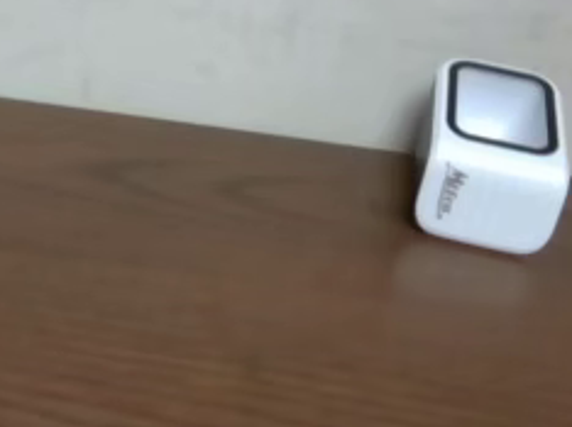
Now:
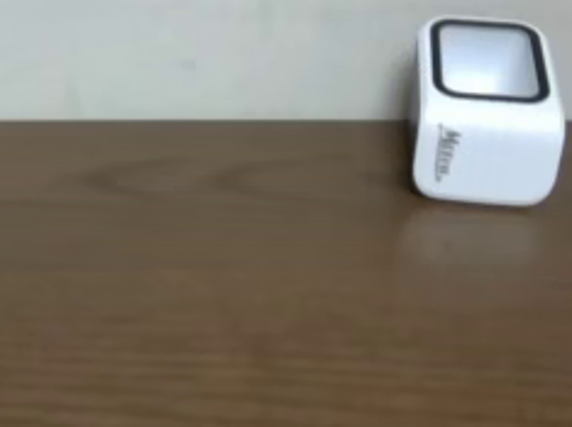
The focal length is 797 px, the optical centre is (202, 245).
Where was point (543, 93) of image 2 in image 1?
[552, 147]
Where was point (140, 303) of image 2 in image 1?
[135, 300]
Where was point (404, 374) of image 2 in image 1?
[389, 404]
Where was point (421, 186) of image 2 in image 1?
[422, 221]
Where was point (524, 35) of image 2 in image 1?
[539, 87]
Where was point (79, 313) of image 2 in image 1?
[74, 302]
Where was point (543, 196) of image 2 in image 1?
[539, 247]
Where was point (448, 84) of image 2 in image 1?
[461, 124]
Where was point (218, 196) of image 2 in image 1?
[221, 203]
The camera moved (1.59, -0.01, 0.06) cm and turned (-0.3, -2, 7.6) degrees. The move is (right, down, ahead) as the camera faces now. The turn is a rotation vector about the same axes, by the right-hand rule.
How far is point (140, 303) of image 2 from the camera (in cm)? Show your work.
In image 1: (135, 300)
Lens distortion: small
With the camera's turn undone = (135, 300) rotated by (0.3, 2, -7.6) degrees = (170, 302)
Shift in x = 170 - 140 = 30 px
Pixels from centre = 170 - 202 = -32 px
Depth = (focal length · move right - pixels from centre · move ahead) / shift = (797 · 1.59 - (-32) · 0.06) / 30 = (1267.23 - (-1.92)) / 30 = 1269.15 / 30 = 42.3 cm
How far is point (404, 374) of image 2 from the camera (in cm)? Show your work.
In image 1: (389, 404)
Lens distortion: small
With the camera's turn undone = (389, 404) rotated by (0.3, 2, -7.6) degrees = (438, 373)
Shift in x = 438 - 404 = 34 px
Pixels from centre = 438 - 202 = 236 px
Depth = (focal length · move right - pixels from centre · move ahead) / shift = (797 · 1.59 - 236 · 0.06) / 34 = (1267.23 - 14.16) / 34 = 1253.07 / 34 = 36.9 cm
